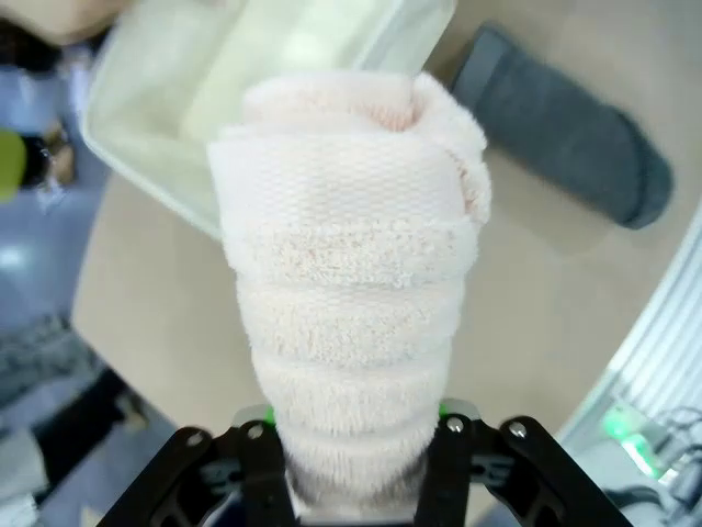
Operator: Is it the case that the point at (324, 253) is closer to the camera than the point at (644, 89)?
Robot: yes
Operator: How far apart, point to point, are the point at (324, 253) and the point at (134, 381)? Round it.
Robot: 50 centimeters
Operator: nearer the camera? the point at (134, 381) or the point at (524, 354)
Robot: the point at (524, 354)
